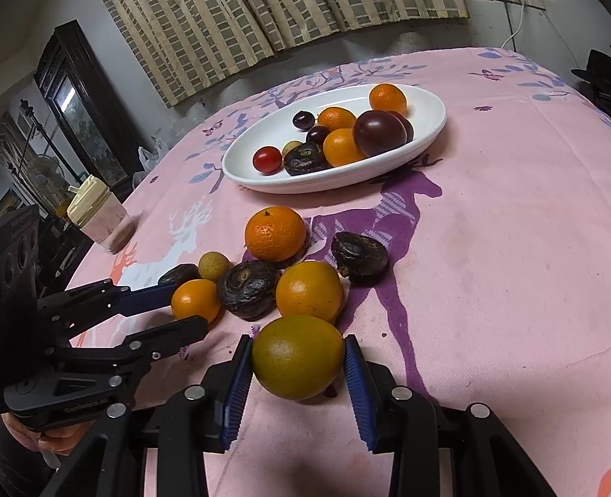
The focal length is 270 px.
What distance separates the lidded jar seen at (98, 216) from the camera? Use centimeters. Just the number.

32.1

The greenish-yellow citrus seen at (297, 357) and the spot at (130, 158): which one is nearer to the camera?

greenish-yellow citrus seen at (297, 357)

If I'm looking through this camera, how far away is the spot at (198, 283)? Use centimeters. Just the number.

17.8

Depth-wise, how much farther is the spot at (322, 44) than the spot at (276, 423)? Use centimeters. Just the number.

76.7

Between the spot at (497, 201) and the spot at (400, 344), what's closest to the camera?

spot at (400, 344)

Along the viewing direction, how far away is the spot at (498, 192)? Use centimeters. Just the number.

16.0

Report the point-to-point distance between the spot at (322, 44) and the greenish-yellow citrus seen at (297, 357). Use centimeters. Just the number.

119.0

